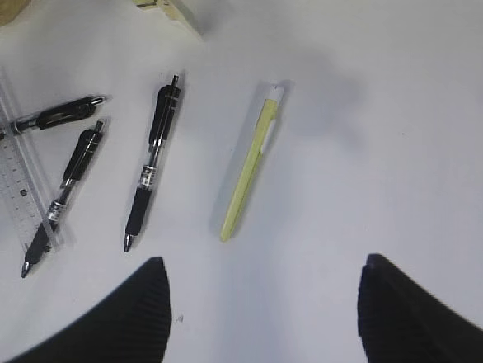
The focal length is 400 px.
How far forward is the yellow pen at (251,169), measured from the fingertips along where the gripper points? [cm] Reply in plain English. Along the gripper's pointing direction, the yellow pen at (251,169) lies ahead of the fingertips by 18.8 cm.
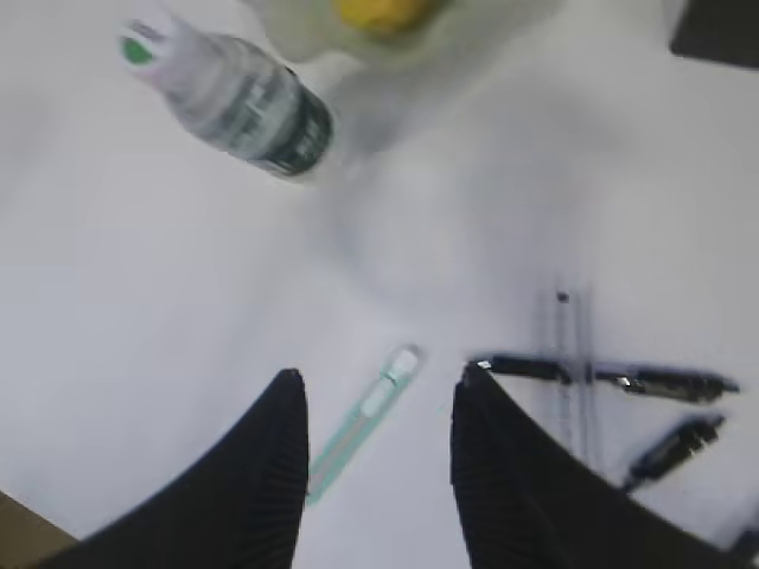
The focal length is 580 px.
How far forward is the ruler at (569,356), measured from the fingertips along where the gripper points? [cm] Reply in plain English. Along the gripper's pointing direction, the ruler at (569,356) lies ahead of the fingertips by 19.3 cm.
